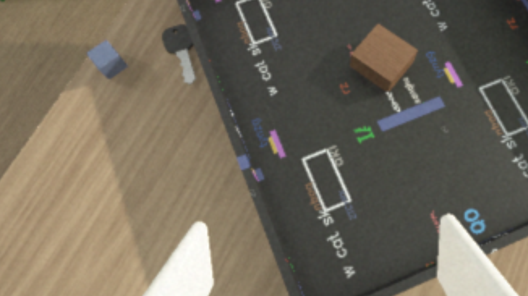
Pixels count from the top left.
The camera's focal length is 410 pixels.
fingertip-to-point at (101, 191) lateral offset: 6.2 inches to the left.
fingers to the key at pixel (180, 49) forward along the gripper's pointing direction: 8.8 inches.
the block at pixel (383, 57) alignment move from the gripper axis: 1.8 inches to the right / 2.0 inches up.
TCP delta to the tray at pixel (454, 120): 3.9 inches to the right / 0.3 inches up / 7.5 inches forward.
